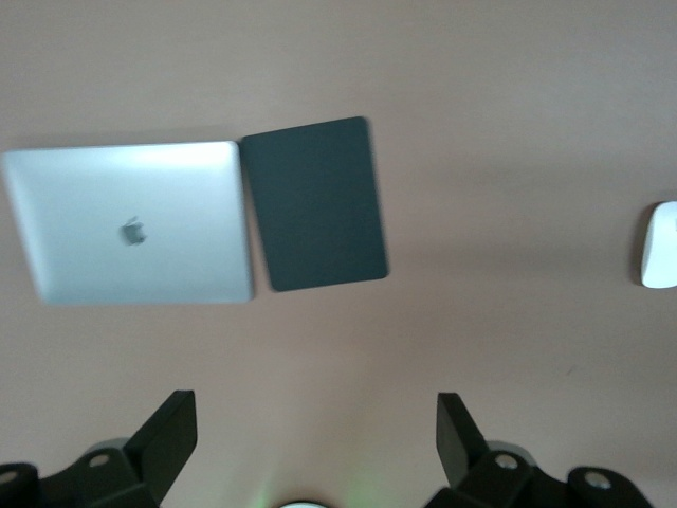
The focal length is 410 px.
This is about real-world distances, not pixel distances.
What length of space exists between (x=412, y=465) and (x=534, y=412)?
8.00 inches

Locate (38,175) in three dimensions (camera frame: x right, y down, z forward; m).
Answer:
(-0.390, -0.107, 0.522)

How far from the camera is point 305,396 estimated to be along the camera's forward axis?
0.611 metres

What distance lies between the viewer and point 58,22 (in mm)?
477

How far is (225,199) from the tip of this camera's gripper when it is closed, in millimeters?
401

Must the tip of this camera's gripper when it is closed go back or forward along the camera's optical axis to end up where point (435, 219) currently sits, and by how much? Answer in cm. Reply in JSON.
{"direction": "forward", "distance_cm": 36.1}

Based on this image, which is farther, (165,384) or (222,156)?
(165,384)

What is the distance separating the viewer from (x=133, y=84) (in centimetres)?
49.3

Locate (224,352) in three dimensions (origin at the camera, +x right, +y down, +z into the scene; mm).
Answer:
(-170, 137, 595)

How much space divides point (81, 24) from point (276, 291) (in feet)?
1.294

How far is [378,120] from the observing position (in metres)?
0.493

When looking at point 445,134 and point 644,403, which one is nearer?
point 445,134

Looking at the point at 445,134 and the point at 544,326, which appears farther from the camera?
the point at 544,326

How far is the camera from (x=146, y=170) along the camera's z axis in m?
0.514

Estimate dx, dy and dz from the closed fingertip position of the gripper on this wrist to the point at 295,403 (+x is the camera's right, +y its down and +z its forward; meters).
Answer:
(-0.059, 0.156, 0.451)

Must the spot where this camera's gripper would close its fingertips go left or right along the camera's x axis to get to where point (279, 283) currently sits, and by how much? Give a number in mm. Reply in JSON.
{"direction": "left", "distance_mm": 74}

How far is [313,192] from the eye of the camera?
0.521 m

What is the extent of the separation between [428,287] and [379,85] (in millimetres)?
263

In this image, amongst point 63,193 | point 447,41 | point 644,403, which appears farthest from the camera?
point 644,403

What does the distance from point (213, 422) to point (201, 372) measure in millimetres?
90

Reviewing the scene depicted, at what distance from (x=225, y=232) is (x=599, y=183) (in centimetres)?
47.4

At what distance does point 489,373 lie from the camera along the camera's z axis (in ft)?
1.923

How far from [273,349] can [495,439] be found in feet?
1.189

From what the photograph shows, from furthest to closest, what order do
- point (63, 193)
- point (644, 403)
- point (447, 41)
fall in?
point (644, 403), point (63, 193), point (447, 41)

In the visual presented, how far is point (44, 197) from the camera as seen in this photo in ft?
1.739

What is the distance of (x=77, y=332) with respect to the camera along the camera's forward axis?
595 millimetres

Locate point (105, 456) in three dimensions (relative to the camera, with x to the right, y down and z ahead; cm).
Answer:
(-6.1, 5.1, 10.4)
